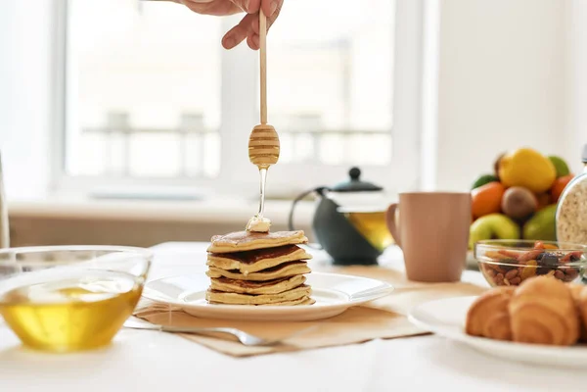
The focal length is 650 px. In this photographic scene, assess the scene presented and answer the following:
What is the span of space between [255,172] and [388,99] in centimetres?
62

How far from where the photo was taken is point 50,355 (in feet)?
1.65

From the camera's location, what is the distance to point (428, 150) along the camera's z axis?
2.40m

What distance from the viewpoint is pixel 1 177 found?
4.71 feet

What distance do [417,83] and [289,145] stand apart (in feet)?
1.89

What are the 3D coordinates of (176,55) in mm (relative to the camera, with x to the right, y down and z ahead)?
(-489, -588, 2703)

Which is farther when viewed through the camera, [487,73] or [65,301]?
[487,73]

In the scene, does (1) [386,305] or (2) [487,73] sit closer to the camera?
(1) [386,305]

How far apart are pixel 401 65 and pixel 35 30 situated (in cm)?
148

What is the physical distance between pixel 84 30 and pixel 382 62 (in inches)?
50.3

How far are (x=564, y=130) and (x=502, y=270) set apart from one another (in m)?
1.60

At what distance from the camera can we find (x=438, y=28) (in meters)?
2.25

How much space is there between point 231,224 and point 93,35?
116 cm

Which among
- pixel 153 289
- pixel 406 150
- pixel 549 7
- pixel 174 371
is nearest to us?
pixel 174 371

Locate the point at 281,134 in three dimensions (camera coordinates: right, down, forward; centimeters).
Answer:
(-5, -26, 270)

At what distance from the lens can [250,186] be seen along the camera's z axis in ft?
8.71

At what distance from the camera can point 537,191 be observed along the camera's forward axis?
4.09 feet

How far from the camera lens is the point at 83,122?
2818mm

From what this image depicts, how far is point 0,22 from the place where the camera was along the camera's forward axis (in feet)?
7.88

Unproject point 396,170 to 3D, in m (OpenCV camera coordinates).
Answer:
(0.42, -0.10, 2.61)

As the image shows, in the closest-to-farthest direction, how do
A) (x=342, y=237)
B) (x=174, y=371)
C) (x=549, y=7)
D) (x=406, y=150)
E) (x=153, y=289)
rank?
(x=174, y=371), (x=153, y=289), (x=342, y=237), (x=549, y=7), (x=406, y=150)

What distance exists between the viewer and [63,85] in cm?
276

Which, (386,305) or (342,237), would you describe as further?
(342,237)
